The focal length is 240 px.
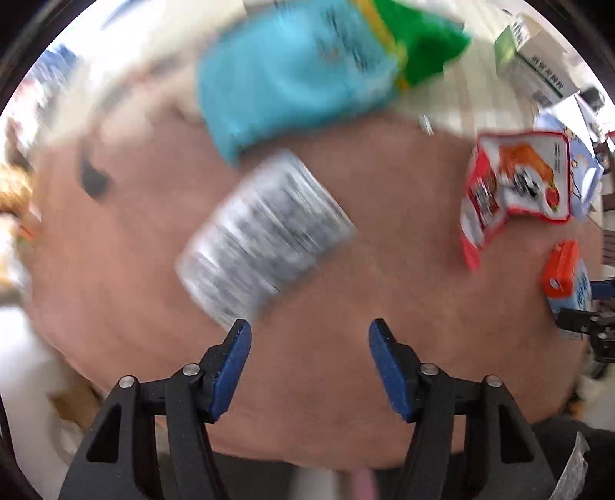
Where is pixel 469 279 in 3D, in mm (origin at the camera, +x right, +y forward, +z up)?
(116, 142, -13)

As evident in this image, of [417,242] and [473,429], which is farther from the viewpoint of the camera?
[417,242]

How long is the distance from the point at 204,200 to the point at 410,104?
6.65 inches

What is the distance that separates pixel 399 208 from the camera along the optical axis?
0.472 ft

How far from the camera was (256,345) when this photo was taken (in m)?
0.152

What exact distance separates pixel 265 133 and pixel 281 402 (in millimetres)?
193

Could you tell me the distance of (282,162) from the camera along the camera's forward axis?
5.75 inches

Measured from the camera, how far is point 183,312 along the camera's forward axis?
154 mm

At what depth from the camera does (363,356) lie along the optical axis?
0.488 feet

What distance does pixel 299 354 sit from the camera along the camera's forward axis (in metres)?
0.151

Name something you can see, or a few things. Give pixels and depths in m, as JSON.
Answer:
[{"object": "grey printed packet", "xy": [261, 235], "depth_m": 0.147}]

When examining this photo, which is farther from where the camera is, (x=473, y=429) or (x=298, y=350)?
(x=298, y=350)

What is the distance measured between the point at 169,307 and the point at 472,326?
0.759 feet

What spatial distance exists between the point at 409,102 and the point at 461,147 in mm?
52

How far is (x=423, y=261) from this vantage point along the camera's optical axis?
144 millimetres

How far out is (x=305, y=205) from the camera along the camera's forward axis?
0.480 feet

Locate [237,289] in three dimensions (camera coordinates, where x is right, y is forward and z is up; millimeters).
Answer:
(-48, 149, -19)
